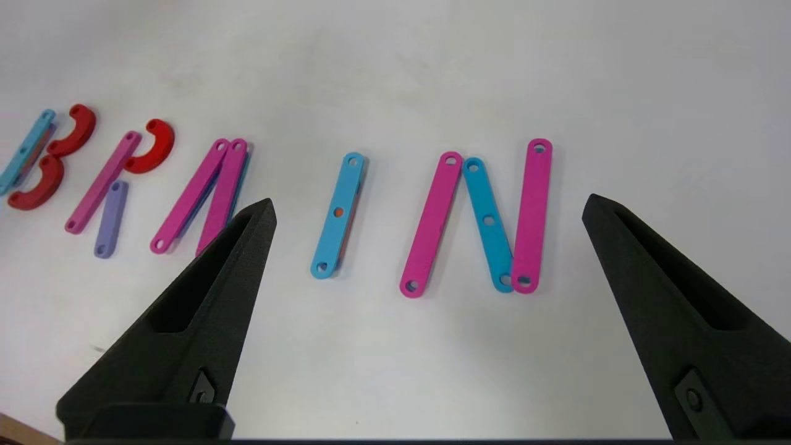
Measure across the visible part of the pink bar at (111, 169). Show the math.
Real span ~ 12.7 cm
Endpoints: (70, 232), (136, 132)
Span in pixels = sqrt((136 - 70)**2 + (232 - 132)**2) = 120 px
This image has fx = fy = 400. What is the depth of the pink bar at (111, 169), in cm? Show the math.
Depth = focal length * real span / span in pixels = 400 * 12.7 / 120 = 42.3 cm
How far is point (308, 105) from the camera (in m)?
0.414
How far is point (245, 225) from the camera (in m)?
0.110
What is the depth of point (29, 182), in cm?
46.2
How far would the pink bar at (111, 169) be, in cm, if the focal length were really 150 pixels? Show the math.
Depth = focal length * real span / span in pixels = 150 * 12.7 / 120 = 15.9 cm
